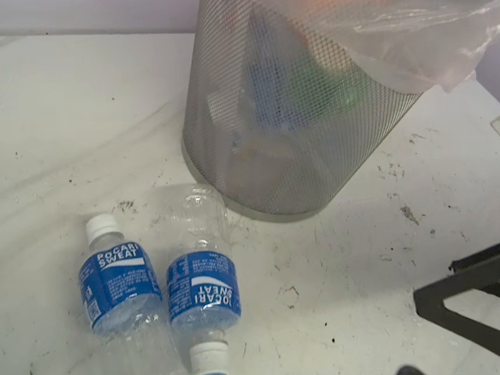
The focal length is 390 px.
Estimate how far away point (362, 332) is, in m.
0.394
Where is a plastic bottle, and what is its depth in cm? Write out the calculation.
Position in the image: (137, 311)
Opposite edges: (90, 327), (163, 305)
Size in pixels = √((163 − 90)² + (327 − 305)²) = 76 px
Real size ≈ 5.9 cm
Depth = focal length × real size / size in pixels = 390 × 5.9 / 76 = 30.3 cm
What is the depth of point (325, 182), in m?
0.412
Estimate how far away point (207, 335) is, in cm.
32.0
